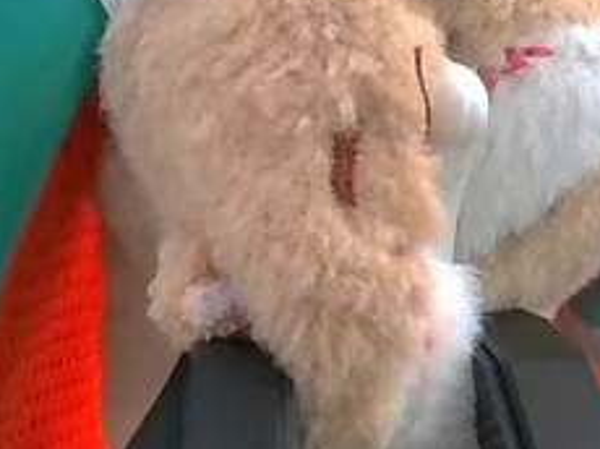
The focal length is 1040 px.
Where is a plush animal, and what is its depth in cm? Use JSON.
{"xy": [374, 90], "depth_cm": 7.7}
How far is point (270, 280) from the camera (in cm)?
7.6
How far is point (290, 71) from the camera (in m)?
0.08
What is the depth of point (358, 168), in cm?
7.8
